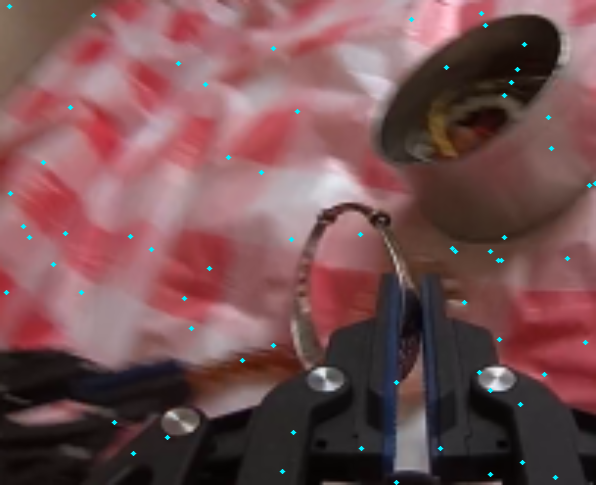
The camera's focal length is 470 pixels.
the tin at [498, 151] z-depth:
14.7 cm
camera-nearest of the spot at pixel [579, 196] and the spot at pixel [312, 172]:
the spot at pixel [579, 196]
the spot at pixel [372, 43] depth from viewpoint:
29.6 cm
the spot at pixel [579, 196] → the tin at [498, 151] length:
4.3 cm
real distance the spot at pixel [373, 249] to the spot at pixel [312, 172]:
7.0 cm
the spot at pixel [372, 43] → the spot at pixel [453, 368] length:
26.6 cm
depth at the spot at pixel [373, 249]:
22.0 cm
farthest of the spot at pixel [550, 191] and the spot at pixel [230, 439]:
the spot at pixel [550, 191]
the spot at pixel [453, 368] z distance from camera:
8.5 cm
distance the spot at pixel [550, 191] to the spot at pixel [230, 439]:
14.3 cm
